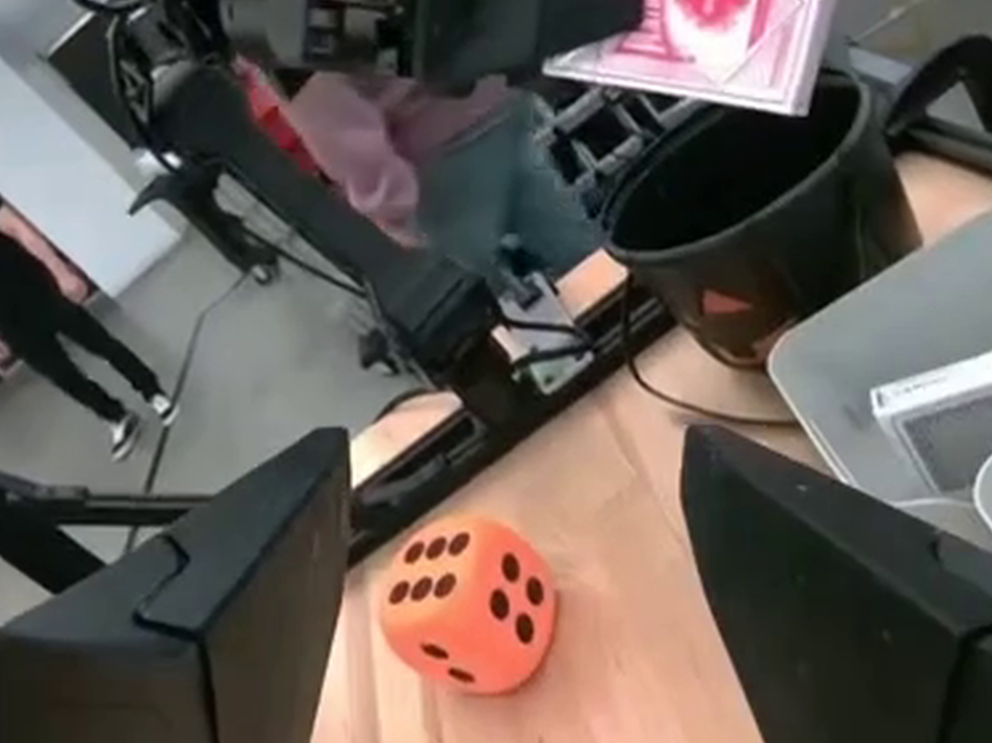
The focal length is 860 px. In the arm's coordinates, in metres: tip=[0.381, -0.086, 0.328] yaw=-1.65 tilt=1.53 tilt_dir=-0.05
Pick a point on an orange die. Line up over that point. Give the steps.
Orange die: pixel (465, 585)
Going straight down, the gripper lands: below the picture
Error right in the picture: about -0.162 m
Error up in the picture: about 0.290 m
Picture right, in the arm's axes = (cos(yaw), sin(yaw)) = (cos(-1.65), sin(-1.65)) = (-0.079, -0.997)
Picture up, in the arm's axes = (-sin(yaw), cos(yaw)) = (0.997, -0.079)
Move = error right * picture right + error up * picture up = -0.162 * (-0.079, -0.997) + 0.290 * (0.997, -0.079) = (0.302, 0.139) m
New position = tip + move = (0.381, -0.086) + (0.302, 0.139) = (0.683, 0.053) m
Distance to move = sqrt(0.302^2 + 0.139^2) = 0.332 m
Lined up to begin with (within 0.02 m)? 0.332 >= 0.02, so no
